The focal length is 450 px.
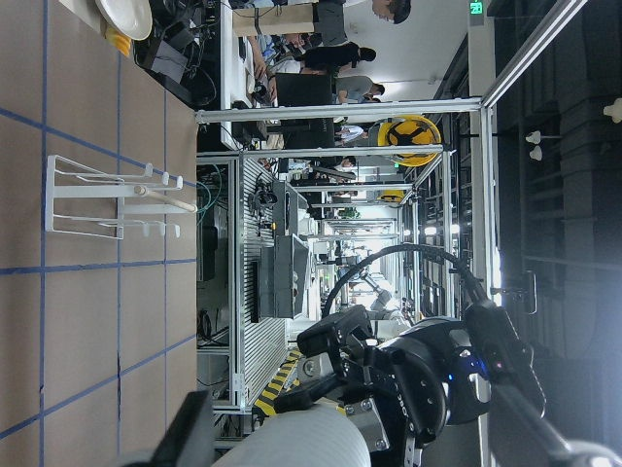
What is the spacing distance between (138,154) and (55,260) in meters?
0.378

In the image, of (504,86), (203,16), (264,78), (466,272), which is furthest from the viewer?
(264,78)

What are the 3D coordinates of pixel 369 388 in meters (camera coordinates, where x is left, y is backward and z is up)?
(-0.033, -0.267, -0.091)

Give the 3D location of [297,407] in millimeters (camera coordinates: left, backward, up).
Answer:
(7, -204, -78)

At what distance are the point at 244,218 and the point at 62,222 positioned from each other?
1317 millimetres

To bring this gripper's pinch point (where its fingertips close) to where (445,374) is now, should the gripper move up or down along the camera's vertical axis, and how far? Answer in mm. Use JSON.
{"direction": "down", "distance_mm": 39}

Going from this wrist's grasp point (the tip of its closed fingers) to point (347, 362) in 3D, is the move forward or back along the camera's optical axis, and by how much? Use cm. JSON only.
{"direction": "forward", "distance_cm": 9.5}

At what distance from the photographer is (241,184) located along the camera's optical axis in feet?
6.828

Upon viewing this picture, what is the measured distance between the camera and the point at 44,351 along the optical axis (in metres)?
0.754

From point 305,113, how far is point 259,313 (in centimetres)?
120.1

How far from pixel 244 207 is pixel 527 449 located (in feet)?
6.691

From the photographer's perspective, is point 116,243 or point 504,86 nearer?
point 116,243

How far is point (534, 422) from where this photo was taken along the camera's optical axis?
119mm

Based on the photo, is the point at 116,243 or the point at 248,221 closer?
the point at 116,243

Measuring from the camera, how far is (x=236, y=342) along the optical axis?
2058mm

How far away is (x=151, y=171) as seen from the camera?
805 mm

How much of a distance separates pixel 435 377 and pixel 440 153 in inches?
74.45

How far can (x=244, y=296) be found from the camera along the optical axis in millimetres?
2095

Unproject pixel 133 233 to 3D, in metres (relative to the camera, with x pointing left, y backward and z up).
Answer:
(0.422, -1.058, 0.003)

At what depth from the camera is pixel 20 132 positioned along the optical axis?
2.317 ft

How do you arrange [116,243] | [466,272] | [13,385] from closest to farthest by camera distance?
[466,272] < [13,385] < [116,243]

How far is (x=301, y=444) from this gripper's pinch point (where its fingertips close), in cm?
2.4

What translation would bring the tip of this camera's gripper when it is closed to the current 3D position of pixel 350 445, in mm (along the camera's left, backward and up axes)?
(-2, -17, -25)

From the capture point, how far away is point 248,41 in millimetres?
2368

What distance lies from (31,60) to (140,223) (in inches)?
15.20

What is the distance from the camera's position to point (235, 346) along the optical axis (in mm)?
2060

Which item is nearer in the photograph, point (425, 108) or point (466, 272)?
point (466, 272)
